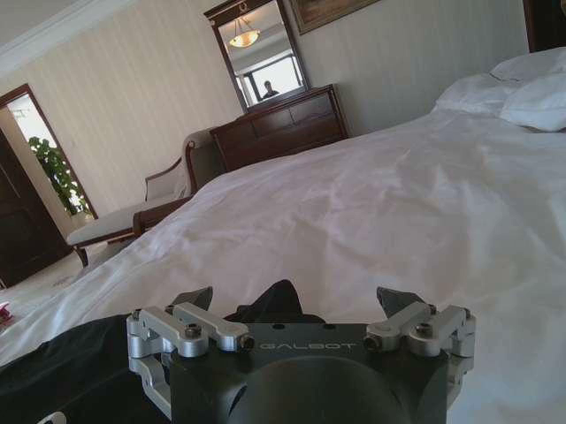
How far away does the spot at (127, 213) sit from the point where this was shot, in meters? 3.637m.
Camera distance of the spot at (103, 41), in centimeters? 356.7cm.
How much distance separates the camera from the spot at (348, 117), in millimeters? 3306mm.
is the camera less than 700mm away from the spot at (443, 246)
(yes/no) Yes.
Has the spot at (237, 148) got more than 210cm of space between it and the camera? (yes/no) Yes.
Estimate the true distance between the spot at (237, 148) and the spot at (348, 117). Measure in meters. 1.100m.
